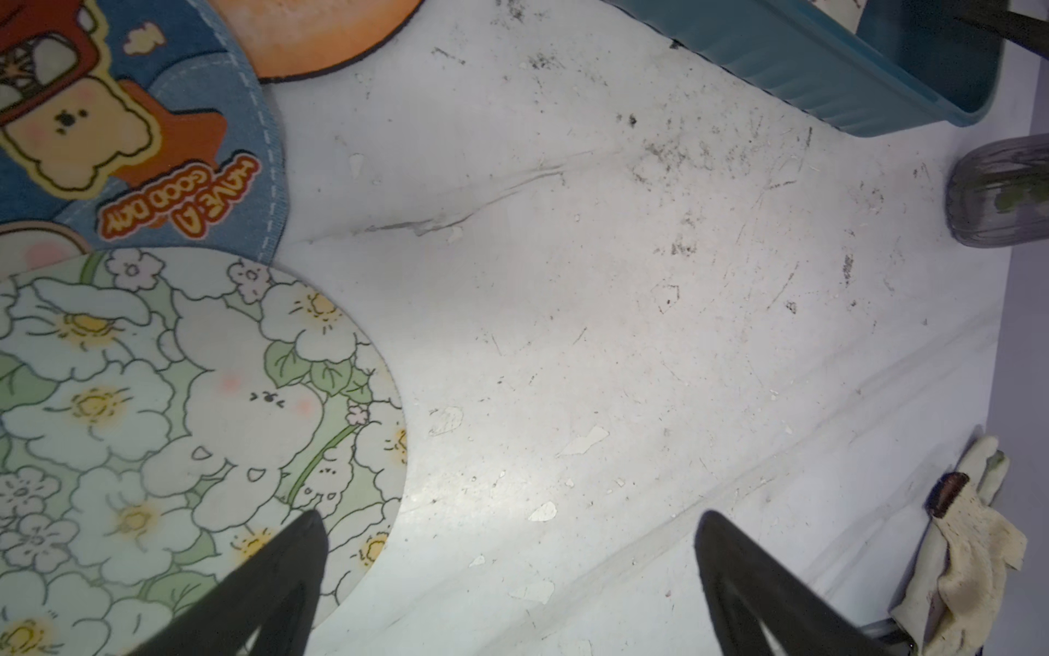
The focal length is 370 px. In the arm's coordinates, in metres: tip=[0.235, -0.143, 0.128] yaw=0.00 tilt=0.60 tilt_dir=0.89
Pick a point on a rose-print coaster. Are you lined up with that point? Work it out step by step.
Rose-print coaster: at (202, 402)
Spot straight below the gripper: (438, 422)
Error right in the image ≈ -0.099 m
Error up in the image ≈ 0.019 m
Image right, in the arm's axes = (cos(yaw), sin(yaw)) = (cos(0.00), sin(0.00)) = (1.000, 0.000)
Image up, in the arm's axes = (-sin(yaw), cos(yaw)) = (0.000, 1.000)
Move = error right · image right + error up · image up = -0.099 · (1.000, 0.000) + 0.019 · (0.000, 1.000) = (-0.099, 0.019) m
Goal = tip + move = (0.235, -0.143) + (-0.099, 0.019) = (0.136, -0.124) m
Distance to move = √((-0.099)² + 0.019²) = 0.101 m
Lined up (within 0.02 m)? 0.101 ≥ 0.02, so no
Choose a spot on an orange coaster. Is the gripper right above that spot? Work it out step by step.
Orange coaster: at (300, 39)
Spot straight below the gripper: (438, 422)
Error right in the image ≈ -0.060 m
Error up in the image ≈ 0.164 m
Image right, in the arm's axes = (cos(yaw), sin(yaw)) = (cos(0.00), sin(0.00)) = (1.000, 0.000)
Image up, in the arm's axes = (-sin(yaw), cos(yaw)) = (0.000, 1.000)
Move = error right · image right + error up · image up = -0.060 · (1.000, 0.000) + 0.164 · (0.000, 1.000) = (-0.060, 0.164) m
Goal = tip + move = (0.235, -0.143) + (-0.060, 0.164) = (0.175, 0.021) m
Distance to move = √((-0.060)² + 0.164²) = 0.175 m
Lined up (within 0.02 m)? 0.175 ≥ 0.02, so no
